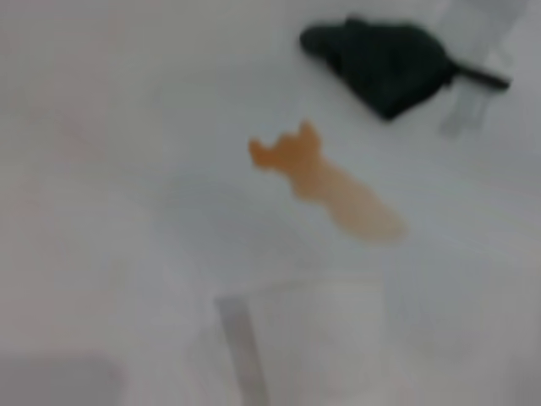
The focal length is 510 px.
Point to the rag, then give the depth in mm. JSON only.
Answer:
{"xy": [380, 63], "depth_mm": 388}

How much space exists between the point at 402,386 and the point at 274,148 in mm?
171

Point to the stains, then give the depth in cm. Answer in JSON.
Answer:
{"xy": [325, 181], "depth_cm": 35.4}

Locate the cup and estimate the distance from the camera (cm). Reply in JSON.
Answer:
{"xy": [304, 347], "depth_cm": 29.6}

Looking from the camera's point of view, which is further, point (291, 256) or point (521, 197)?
point (521, 197)

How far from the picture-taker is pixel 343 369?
0.972 feet

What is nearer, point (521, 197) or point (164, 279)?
point (164, 279)

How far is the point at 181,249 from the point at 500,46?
355 millimetres

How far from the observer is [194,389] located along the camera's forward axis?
0.892ft

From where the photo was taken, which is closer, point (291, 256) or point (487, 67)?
point (291, 256)

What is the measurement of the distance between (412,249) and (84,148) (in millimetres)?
222

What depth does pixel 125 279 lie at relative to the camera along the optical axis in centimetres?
28.9

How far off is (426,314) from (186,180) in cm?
17.3

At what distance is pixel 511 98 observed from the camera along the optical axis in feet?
1.450

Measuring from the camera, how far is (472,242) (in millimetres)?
361

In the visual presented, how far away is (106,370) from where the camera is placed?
266 mm

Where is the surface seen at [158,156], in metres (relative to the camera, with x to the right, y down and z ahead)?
(-0.068, -0.032, 0.331)

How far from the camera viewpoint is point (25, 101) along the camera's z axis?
326mm

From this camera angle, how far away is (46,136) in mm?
318

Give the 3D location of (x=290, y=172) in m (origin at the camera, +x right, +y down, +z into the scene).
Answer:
(0.017, -0.022, 0.350)
